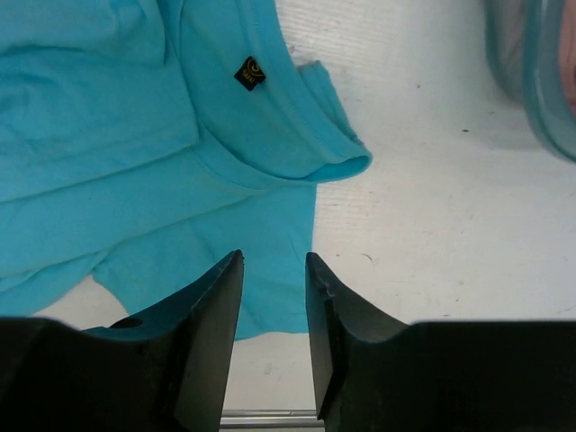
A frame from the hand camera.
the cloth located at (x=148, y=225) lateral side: left
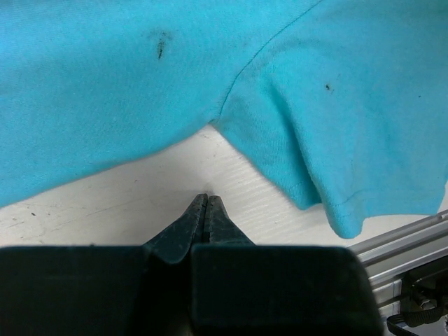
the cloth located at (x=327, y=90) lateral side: right
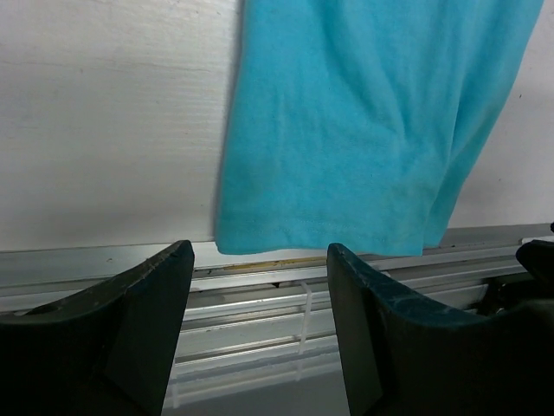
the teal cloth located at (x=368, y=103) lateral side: right
